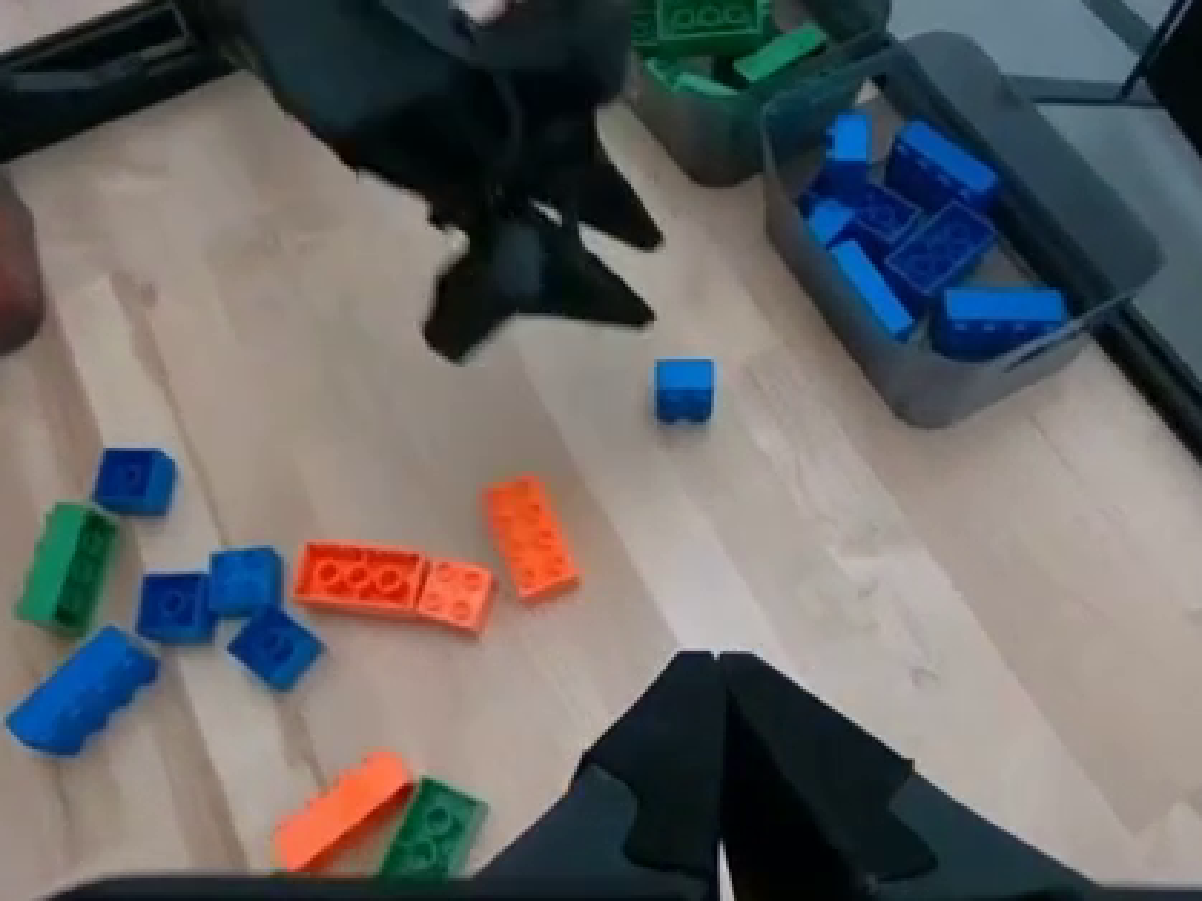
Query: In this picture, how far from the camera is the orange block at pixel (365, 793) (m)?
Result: It's 0.425 meters away.
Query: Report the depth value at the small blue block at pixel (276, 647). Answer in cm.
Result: Depth: 46.4 centimeters.
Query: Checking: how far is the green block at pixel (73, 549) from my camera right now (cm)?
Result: I'd say 47.9 centimeters.
